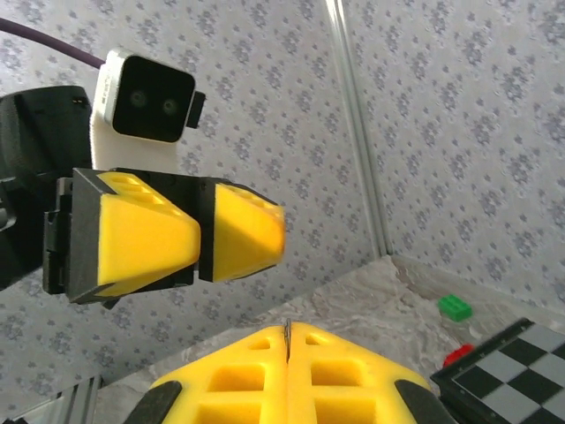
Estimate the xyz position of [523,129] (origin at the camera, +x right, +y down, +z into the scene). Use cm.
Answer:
(36.3, -12.5, 51.6)

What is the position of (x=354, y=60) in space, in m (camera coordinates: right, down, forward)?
(0.166, -0.356, 0.804)

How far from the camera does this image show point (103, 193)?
0.418ft

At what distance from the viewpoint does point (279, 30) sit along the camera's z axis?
754 mm

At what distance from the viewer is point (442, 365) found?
50.2cm

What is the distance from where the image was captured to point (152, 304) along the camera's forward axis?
72.5cm

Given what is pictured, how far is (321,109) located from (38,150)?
26.87 inches

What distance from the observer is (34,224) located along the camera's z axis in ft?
0.809

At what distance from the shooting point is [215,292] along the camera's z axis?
0.778m

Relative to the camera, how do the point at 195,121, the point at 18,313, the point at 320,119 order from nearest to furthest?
1. the point at 195,121
2. the point at 18,313
3. the point at 320,119

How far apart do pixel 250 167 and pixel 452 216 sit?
17.27 inches

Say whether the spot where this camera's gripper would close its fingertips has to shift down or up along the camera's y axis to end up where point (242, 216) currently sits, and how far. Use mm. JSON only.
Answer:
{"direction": "up", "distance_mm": 33}

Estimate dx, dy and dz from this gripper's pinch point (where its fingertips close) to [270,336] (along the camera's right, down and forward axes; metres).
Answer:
(-0.004, -0.005, -0.010)

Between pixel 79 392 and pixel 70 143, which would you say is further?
pixel 79 392

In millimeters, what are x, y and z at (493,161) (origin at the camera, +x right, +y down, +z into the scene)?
(354, -86, 576)

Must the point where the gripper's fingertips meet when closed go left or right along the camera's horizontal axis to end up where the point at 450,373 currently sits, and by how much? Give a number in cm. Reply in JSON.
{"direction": "right", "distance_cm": 21.1}

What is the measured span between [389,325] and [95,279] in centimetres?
58.4

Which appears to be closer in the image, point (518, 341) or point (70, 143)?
point (70, 143)

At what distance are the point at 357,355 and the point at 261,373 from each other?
0.81 inches

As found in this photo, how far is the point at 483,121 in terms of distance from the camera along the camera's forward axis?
571 mm

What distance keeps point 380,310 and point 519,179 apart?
0.330 metres

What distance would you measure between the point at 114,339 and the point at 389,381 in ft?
2.542

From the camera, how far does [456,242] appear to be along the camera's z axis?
27.88 inches

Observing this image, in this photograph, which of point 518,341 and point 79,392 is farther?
point 79,392

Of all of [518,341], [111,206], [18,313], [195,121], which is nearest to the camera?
[111,206]

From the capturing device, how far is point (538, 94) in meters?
0.482

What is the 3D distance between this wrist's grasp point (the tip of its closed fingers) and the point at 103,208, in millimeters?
83
